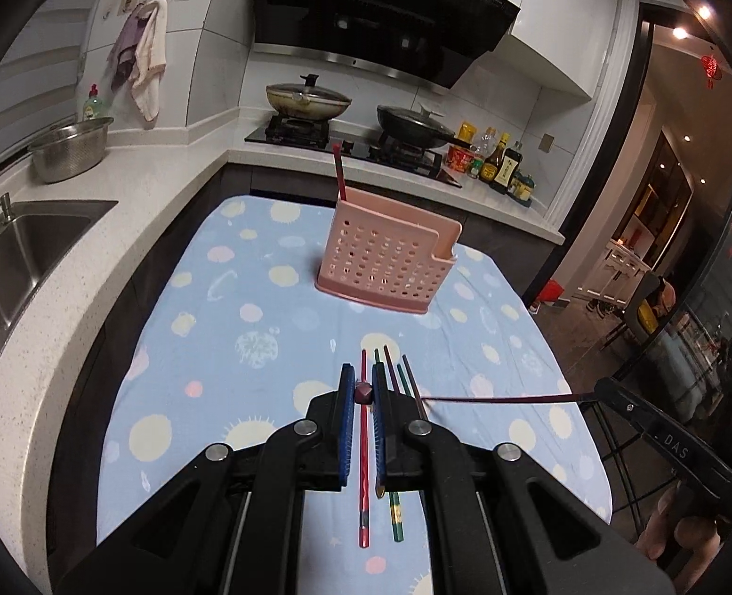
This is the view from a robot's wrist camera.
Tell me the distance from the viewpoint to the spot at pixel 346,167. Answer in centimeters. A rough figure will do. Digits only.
77
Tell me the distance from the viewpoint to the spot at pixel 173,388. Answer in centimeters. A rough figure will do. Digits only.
24
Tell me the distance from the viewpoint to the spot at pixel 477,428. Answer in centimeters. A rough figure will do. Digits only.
32
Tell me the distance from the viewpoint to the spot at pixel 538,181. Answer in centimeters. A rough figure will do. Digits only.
118
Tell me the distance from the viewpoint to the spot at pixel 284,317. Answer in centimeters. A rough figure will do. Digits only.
37
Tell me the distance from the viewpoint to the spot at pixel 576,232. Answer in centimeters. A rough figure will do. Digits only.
106
